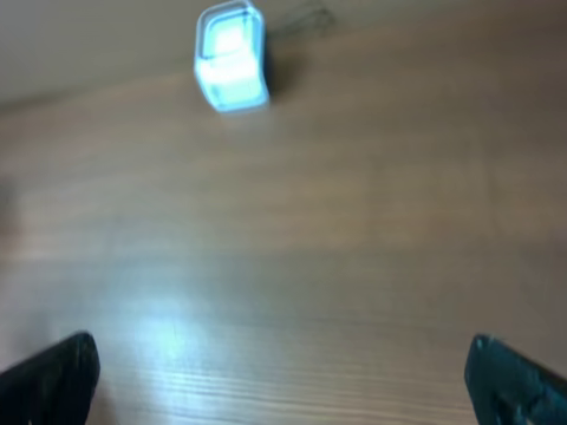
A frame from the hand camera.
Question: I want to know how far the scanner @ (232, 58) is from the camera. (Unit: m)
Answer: 0.519m

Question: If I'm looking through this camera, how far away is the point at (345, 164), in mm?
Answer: 431mm

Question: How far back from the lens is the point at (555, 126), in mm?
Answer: 373mm

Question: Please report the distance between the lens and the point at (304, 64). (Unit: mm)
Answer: 566mm

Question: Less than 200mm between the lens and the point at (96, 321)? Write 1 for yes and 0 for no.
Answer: 0

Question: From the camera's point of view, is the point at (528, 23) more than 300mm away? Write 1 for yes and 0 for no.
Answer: 1

